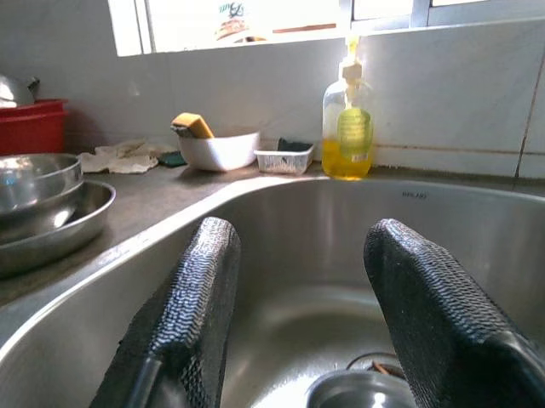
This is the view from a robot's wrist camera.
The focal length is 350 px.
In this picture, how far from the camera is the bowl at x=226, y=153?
497 mm

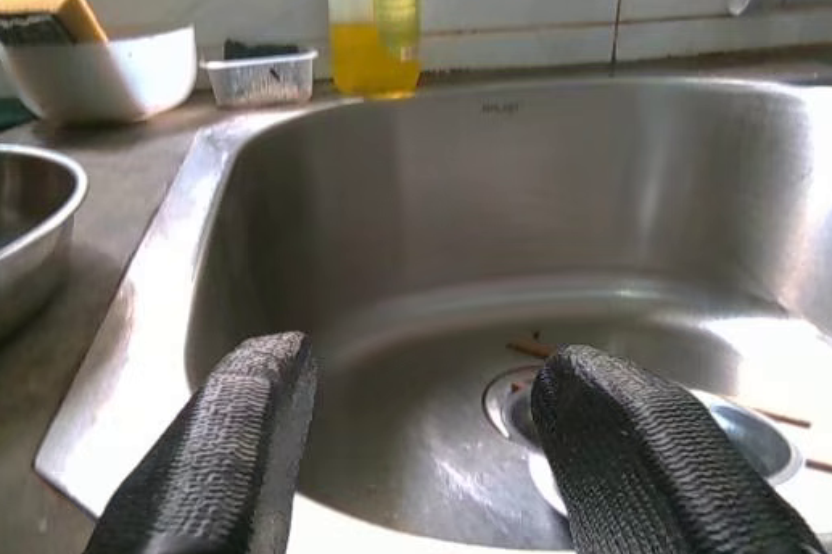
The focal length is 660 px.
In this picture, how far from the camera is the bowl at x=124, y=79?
422 mm

